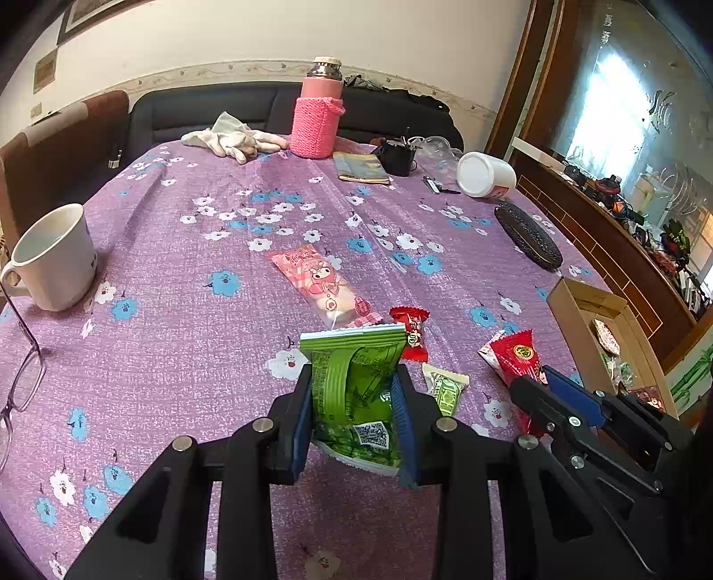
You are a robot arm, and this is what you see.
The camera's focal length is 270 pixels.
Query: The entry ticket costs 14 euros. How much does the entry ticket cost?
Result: 14 euros
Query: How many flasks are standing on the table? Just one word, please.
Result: One
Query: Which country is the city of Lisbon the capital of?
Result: Portugal
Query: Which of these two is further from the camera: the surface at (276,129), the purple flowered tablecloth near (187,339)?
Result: The surface at (276,129)
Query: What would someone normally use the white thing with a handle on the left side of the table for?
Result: Drinking hot beverages
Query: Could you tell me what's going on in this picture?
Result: A black gripper is at a green snack packet over a table with a purple floral cloth, with other snacks, a mug, a pink-covered flask and various household items around it.
